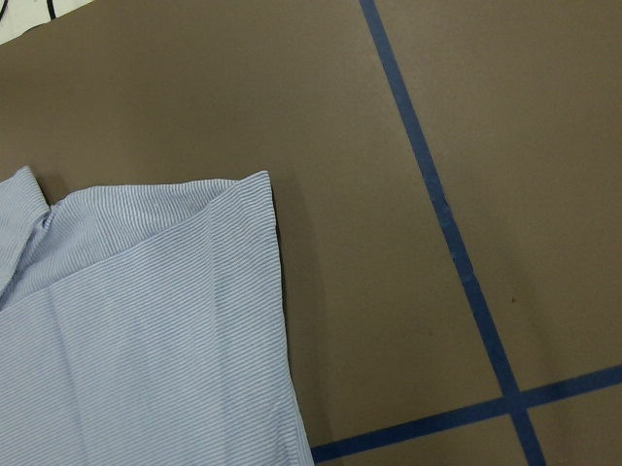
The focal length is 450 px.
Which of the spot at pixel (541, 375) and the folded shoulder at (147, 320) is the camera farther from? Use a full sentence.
Of the pair the spot at pixel (541, 375) and the folded shoulder at (147, 320), the one farther out is the folded shoulder at (147, 320).
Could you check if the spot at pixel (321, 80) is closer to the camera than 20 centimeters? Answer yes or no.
No
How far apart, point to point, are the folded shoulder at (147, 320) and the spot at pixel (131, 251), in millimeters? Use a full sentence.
Going straight from the folded shoulder at (147, 320) to the spot at pixel (131, 251) covers 54 millimeters.
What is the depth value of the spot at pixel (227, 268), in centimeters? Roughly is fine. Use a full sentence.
The range from the camera to the spot at pixel (227, 268) is 31 centimeters.
